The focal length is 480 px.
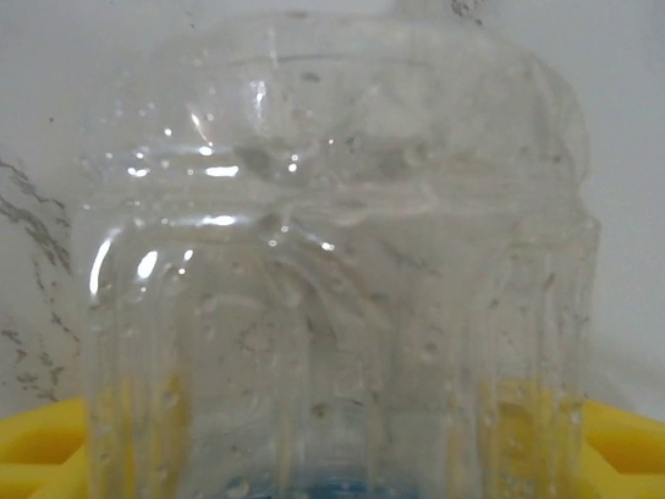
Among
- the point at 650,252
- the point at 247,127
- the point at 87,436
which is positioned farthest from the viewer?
the point at 650,252

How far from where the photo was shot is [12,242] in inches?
3.35

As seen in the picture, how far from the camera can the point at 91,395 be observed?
0.260 ft

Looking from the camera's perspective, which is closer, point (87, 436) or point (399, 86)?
point (87, 436)

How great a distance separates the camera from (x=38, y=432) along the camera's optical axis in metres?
0.07

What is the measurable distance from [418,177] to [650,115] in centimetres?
6.5

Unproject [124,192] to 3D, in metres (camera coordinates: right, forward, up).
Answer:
(-0.040, 0.090, 0.011)

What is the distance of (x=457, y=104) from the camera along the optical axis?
105 millimetres

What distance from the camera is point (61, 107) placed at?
8.6 centimetres

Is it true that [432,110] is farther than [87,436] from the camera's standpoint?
Yes

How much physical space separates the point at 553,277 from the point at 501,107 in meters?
0.04

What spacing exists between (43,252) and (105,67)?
0.04m

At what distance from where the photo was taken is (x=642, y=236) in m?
0.12

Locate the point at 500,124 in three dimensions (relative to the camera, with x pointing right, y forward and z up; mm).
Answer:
(38, 108, 28)

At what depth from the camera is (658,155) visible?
4.71 inches

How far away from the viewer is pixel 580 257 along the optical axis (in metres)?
0.12
